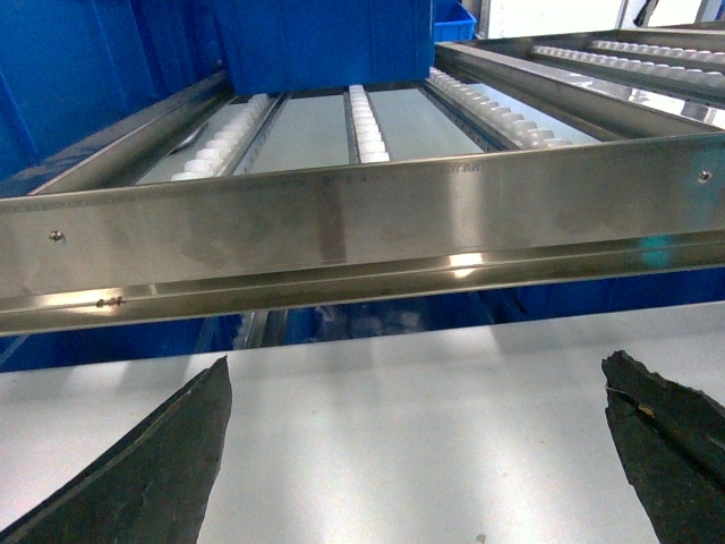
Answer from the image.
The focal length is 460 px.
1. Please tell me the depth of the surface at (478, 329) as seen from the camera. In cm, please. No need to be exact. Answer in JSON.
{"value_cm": 40}
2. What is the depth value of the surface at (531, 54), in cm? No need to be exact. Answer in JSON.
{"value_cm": 108}
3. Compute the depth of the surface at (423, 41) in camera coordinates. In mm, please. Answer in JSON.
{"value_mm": 708}
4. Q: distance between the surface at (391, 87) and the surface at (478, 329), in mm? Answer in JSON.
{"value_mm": 508}
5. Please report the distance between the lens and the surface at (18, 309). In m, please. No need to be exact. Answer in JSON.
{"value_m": 0.31}
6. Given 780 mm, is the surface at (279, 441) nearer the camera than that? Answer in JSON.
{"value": true}
